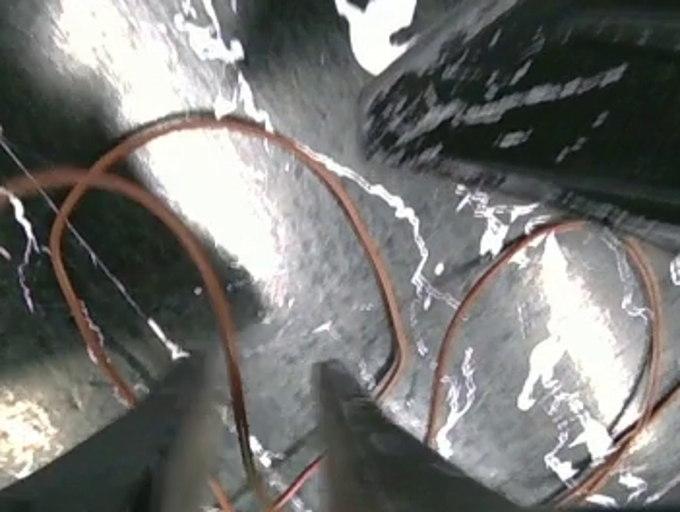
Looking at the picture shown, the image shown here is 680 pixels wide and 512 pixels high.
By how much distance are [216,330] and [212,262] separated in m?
0.016

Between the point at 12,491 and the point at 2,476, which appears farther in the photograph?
the point at 2,476

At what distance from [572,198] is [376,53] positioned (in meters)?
0.071

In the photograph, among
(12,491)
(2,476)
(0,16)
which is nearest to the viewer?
(12,491)

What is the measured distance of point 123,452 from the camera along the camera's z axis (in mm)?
89

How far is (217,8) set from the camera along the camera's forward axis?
142 millimetres

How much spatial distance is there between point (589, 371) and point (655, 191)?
0.131m

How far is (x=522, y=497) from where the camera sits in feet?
0.726

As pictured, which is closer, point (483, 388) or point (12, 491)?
point (12, 491)

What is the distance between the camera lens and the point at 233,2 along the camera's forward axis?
0.470ft

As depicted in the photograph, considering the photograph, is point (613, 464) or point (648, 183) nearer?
point (648, 183)

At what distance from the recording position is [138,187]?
0.146 meters

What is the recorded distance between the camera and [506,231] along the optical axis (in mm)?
188

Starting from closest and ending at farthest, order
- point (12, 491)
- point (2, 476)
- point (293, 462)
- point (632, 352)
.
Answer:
point (12, 491) < point (2, 476) < point (293, 462) < point (632, 352)

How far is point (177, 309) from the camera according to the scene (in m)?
0.157

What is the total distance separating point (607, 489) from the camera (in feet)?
0.776

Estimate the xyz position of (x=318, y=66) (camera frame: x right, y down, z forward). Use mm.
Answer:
(-5, -38, 154)

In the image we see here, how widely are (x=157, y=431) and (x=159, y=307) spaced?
0.203 ft

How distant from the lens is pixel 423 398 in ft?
0.636

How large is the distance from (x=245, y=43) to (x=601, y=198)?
0.256 ft

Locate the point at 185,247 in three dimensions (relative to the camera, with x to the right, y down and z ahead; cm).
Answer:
(-3.2, -0.2, 15.4)

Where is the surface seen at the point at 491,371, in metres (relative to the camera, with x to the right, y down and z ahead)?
(0.039, 0.030, 0.201)

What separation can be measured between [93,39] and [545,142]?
8.3 cm
